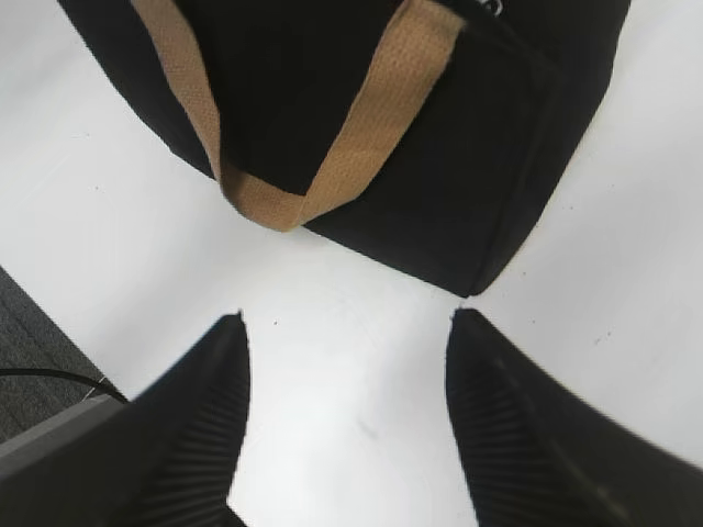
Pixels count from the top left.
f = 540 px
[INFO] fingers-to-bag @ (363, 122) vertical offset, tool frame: 27 millimeters up
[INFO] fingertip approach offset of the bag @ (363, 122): 122 millimeters
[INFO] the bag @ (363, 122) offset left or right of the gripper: 8 millimeters to the right
